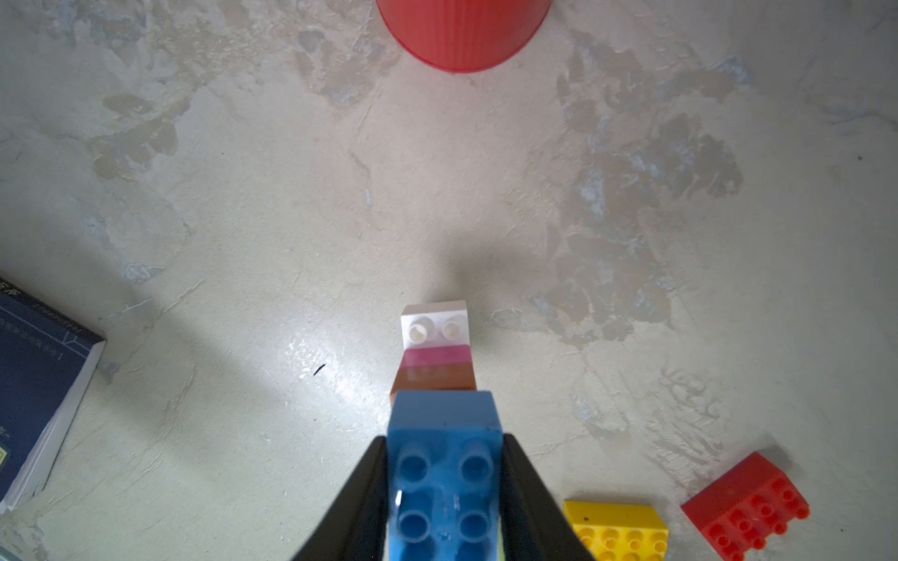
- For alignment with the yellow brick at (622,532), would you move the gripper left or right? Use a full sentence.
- The lateral correction needed for the yellow brick at (622,532) is to the right.
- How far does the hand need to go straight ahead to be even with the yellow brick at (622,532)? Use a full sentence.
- Looking down the gripper's axis, the fingertips are behind the yellow brick at (622,532) by 0.056 meters.
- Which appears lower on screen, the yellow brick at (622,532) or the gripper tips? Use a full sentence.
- In the picture, the yellow brick at (622,532) appears lower than the gripper tips.
